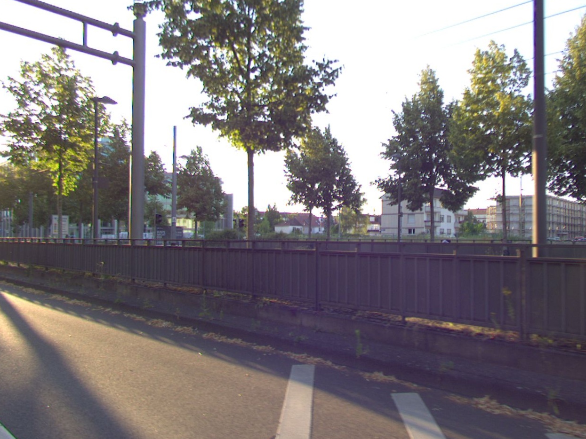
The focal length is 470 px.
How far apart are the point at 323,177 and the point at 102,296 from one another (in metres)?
15.0

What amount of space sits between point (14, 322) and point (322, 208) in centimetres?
3274

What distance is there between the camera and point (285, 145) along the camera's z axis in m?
7.89

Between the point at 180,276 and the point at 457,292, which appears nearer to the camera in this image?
the point at 457,292

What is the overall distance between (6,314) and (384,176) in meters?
26.7

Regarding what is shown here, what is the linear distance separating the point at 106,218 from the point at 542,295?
227 feet

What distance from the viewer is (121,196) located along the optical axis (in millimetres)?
39379

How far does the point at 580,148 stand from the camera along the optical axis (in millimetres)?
21329

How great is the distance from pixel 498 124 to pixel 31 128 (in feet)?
48.5

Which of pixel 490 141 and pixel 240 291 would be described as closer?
pixel 240 291

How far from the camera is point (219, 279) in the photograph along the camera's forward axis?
26.9ft

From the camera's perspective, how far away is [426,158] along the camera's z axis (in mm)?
30038

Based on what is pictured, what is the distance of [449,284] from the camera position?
503 centimetres

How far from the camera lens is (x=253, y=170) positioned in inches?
336

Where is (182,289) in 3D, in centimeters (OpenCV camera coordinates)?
(-216, 135, 953)

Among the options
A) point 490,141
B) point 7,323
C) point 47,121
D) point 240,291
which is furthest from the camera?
point 490,141

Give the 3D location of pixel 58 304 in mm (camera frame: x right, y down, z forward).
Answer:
(-5063, 1800, 10671)

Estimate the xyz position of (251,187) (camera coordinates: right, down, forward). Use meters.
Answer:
(-0.73, -0.55, 8.48)

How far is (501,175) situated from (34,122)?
1532 centimetres

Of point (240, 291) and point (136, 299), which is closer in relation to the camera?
point (240, 291)

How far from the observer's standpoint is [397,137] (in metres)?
31.1

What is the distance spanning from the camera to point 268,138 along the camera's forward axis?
832 cm

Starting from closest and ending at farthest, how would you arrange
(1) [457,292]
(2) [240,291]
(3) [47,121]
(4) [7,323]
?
(1) [457,292] < (2) [240,291] < (4) [7,323] < (3) [47,121]
